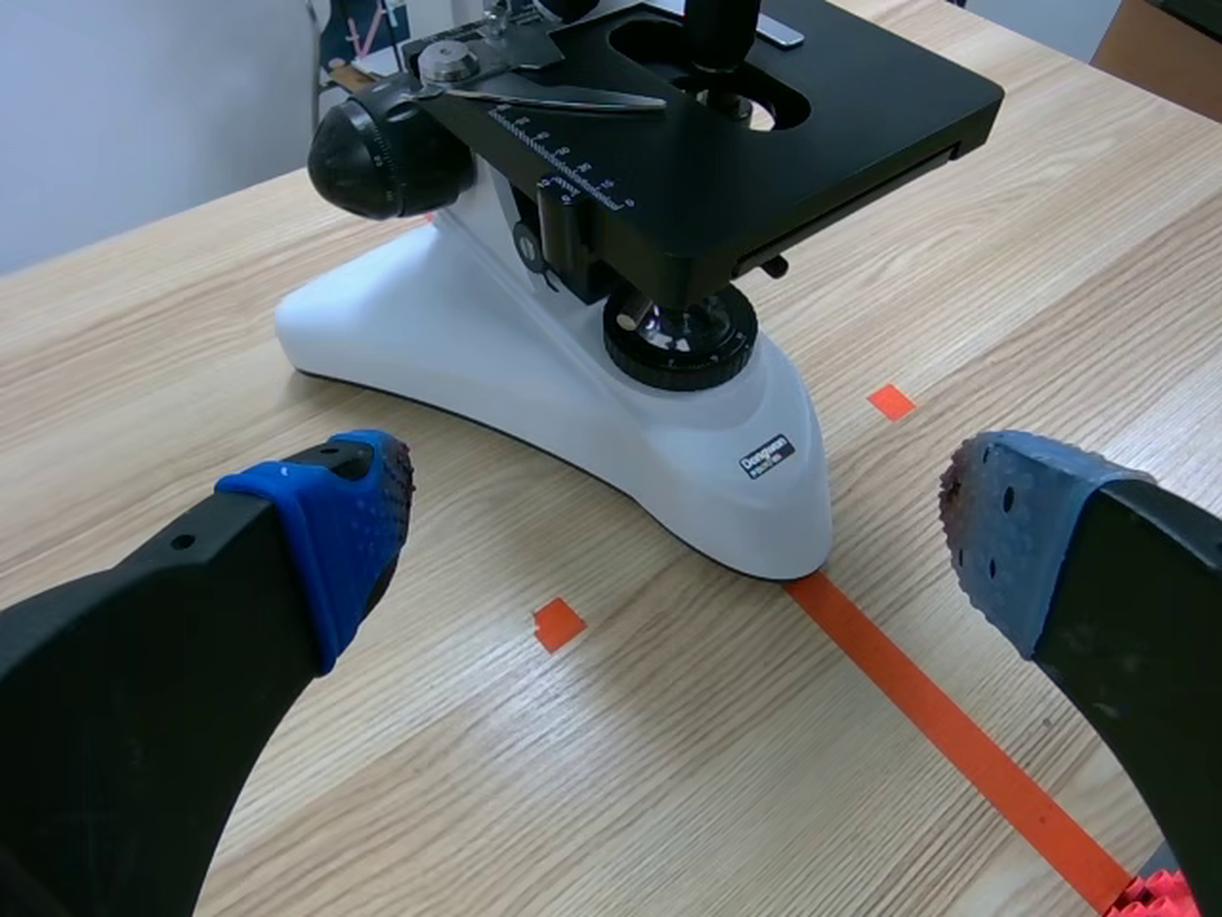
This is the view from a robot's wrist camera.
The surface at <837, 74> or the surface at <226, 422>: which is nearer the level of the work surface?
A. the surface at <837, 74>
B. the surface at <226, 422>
B. the surface at <226, 422>
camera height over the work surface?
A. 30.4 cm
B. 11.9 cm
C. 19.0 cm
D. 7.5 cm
A. 30.4 cm
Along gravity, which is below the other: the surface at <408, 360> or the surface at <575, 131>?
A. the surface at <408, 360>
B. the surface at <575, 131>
A. the surface at <408, 360>
